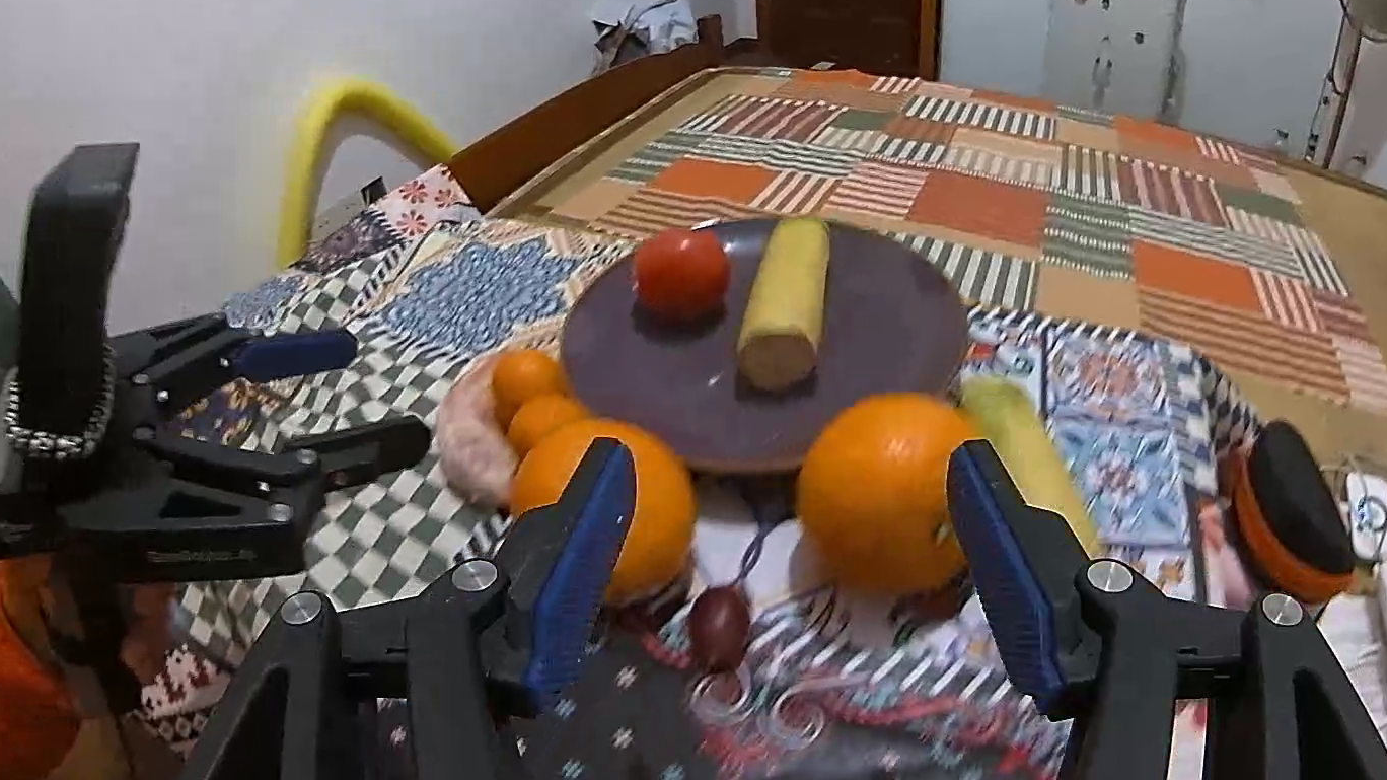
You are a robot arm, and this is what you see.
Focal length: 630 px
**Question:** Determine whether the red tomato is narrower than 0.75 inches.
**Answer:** No.

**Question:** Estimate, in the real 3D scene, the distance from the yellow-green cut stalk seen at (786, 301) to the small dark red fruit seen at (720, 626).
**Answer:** Approx. 5.6 inches.

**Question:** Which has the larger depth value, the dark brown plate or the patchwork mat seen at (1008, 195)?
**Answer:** The patchwork mat.

